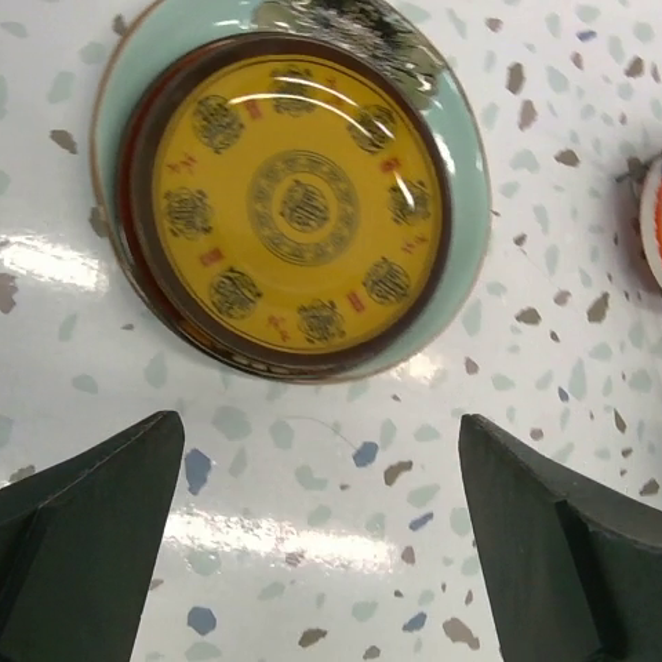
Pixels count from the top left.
The forward offset of the teal plate @ (170,28) from the gripper's fingertips along the gripper's pointing direction is 0.175 metres.
Centering the tool tip on the teal plate @ (170,28) calls for a sideways translation of 0.069 metres to the left.
The gap from the gripper tips to the yellow plate @ (287,182) is around 0.143 metres.
